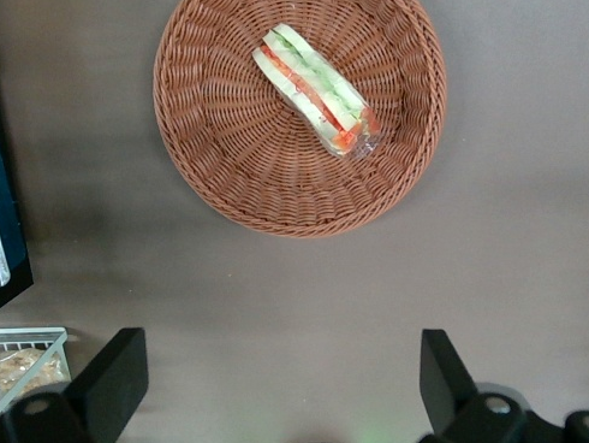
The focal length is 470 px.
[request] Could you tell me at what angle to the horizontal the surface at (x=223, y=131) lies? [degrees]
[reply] 4
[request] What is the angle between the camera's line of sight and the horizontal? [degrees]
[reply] 67
